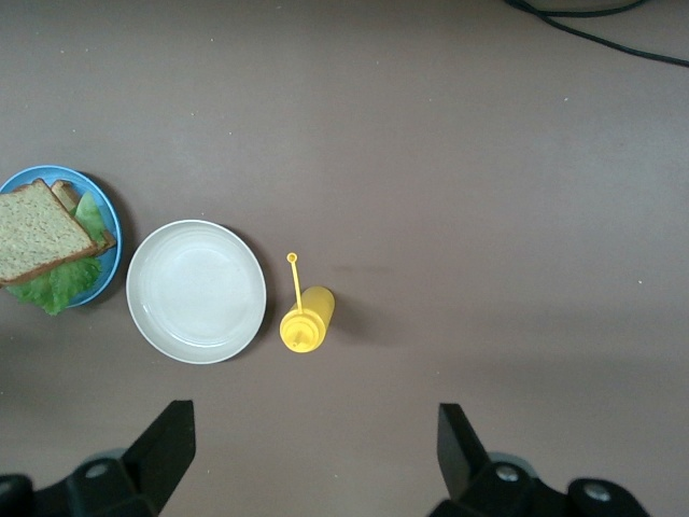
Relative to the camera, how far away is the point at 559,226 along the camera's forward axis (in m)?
0.530

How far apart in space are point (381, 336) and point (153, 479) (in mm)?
463

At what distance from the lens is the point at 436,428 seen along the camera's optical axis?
1.885ft

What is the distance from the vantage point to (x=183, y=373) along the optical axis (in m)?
0.604

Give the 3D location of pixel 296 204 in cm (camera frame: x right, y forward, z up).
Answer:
(-6.8, 56.0, 7.5)

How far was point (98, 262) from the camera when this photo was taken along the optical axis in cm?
58.5

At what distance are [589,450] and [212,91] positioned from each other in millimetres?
701

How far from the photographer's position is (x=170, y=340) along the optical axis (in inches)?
23.13

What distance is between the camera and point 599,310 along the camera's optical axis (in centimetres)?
53.6

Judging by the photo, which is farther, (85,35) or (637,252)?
(85,35)

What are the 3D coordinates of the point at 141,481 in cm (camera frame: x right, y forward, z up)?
(-5.6, 11.2, -6.0)

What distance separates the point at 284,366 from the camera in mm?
588

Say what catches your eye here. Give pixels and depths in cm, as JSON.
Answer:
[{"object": "plate", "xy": [112, 253], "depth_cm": 58.6}, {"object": "sandwich", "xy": [38, 232], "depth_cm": 52.8}]

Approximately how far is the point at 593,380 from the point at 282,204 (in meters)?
0.476

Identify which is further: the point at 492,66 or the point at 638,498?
the point at 638,498

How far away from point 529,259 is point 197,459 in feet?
1.816

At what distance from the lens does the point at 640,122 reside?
508 millimetres
